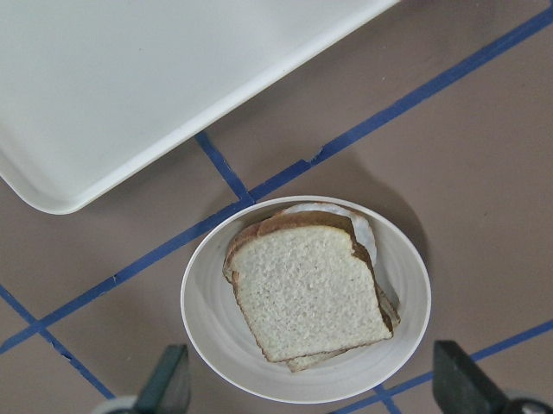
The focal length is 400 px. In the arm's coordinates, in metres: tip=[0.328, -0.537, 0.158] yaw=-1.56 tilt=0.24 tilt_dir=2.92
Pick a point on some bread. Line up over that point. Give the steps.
Bread: at (298, 269)
Going straight down, the gripper lands at: (305, 234)
Error right in the image ≈ -0.004 m
Error up in the image ≈ -0.028 m
Image right, in the arm's axes = (cos(yaw), sin(yaw)) = (cos(-1.56), sin(-1.56)) = (0.011, -1.000)
Image up, in the arm's axes = (-sin(yaw), cos(yaw)) = (1.000, 0.011)
Move = error right · image right + error up · image up = -0.004 · (0.011, -1.000) + (-0.028) · (1.000, 0.011) = (-0.028, 0.004) m
New position = tip + move = (0.328, -0.537) + (-0.028, 0.004) = (0.300, -0.533) m
Distance to move = √((-0.028)² + 0.004²) = 0.028 m
Lined up already (within 0.02 m)? 0.028 ≥ 0.02, so no
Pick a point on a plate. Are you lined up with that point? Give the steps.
Plate: at (218, 331)
Going straight down, the gripper lands at: (305, 234)
Error right in the image ≈ -0.076 m
Error up in the image ≈ -0.113 m
Image right, in the arm's axes = (cos(yaw), sin(yaw)) = (cos(-1.56), sin(-1.56)) = (0.011, -1.000)
Image up, in the arm's axes = (-sin(yaw), cos(yaw)) = (1.000, 0.011)
Move = error right · image right + error up · image up = -0.076 · (0.011, -1.000) + (-0.113) · (1.000, 0.011) = (-0.114, 0.075) m
New position = tip + move = (0.328, -0.537) + (-0.114, 0.075) = (0.214, -0.462) m
Distance to move = √((-0.114)² + 0.075²) = 0.136 m
Lined up (within 0.02 m)? 0.136 ≥ 0.02, so no
